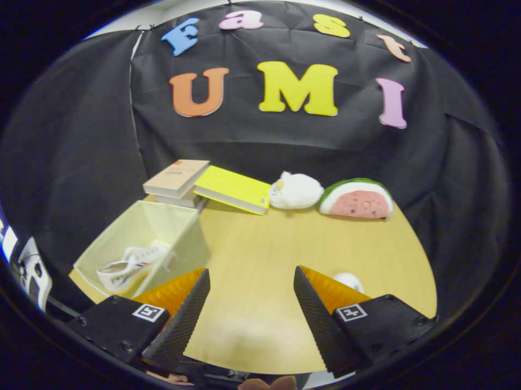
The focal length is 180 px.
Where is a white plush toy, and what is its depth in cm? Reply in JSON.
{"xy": [295, 190], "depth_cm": 57.2}
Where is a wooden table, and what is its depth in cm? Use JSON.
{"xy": [280, 254], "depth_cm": 43.7}
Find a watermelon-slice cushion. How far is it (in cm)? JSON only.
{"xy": [356, 199], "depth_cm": 50.9}
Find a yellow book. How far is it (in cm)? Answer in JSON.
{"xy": [234, 190], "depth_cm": 59.3}
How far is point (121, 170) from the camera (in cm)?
76.4
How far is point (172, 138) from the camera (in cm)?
83.3
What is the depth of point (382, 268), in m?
0.345
